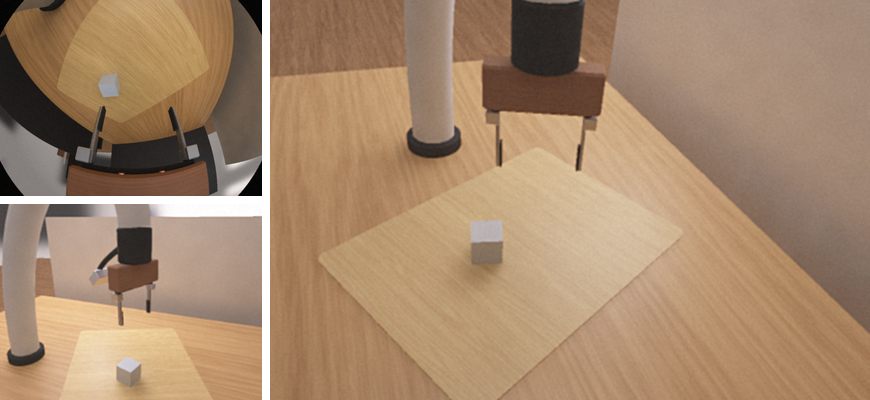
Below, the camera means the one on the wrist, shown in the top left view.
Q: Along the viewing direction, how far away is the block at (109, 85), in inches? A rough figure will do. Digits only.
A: 8
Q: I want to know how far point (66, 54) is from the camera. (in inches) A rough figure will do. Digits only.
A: 7
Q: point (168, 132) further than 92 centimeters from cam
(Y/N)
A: N
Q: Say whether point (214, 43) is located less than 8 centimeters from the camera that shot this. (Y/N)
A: N
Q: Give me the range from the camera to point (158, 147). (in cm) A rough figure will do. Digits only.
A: 54
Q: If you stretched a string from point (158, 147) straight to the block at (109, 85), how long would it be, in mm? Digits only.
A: 562
